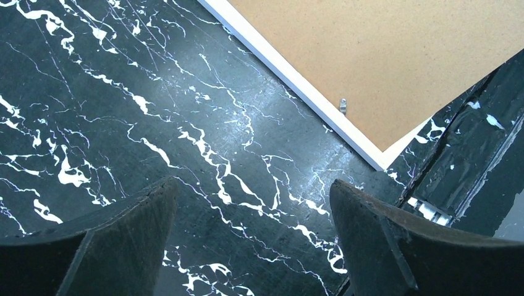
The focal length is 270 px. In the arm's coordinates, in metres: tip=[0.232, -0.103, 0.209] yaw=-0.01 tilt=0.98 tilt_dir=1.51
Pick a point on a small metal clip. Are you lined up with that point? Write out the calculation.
Small metal clip: pixel (343, 108)
Going straight down, the gripper lands at: (244, 180)
Error right in the picture ≈ 0.124 m
Error up in the picture ≈ 0.091 m
Picture right, in the arm's axes = (cos(yaw), sin(yaw)) = (cos(-0.01), sin(-0.01)) = (1.000, -0.010)
Picture up, in the arm's axes = (-sin(yaw), cos(yaw)) = (0.010, 1.000)
Move = error right * picture right + error up * picture up = 0.124 * (1.000, -0.010) + 0.091 * (0.010, 1.000) = (0.125, 0.090) m
Goal = tip + move = (0.232, -0.103) + (0.125, 0.090) = (0.357, -0.013) m
Distance to move = sqrt(0.125^2 + 0.090^2) = 0.154 m
Lined up (within 0.02 m)? 0.154 >= 0.02, so no
